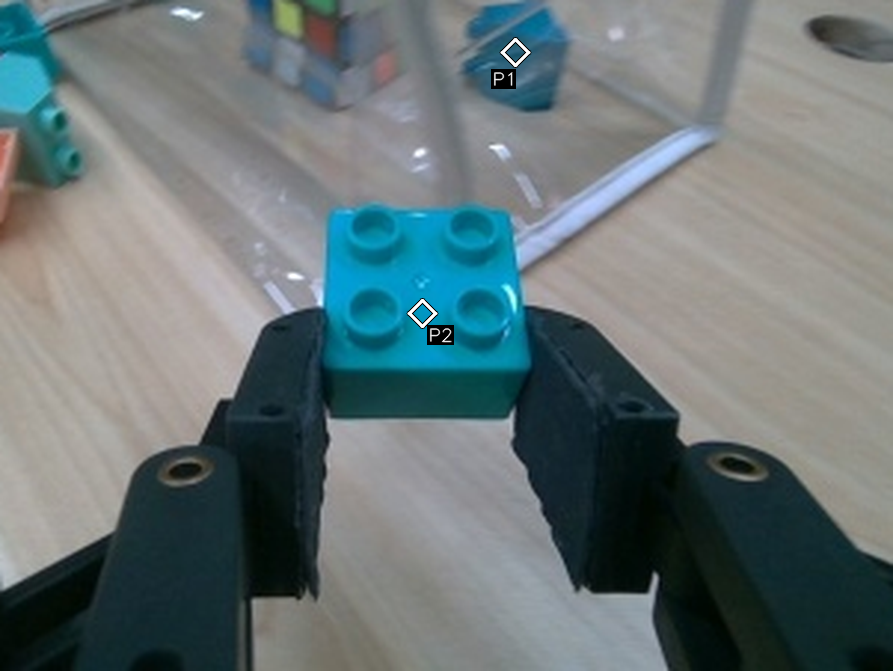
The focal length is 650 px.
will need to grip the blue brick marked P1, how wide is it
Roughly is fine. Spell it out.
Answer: four centimetres
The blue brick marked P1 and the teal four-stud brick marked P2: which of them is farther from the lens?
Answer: the blue brick
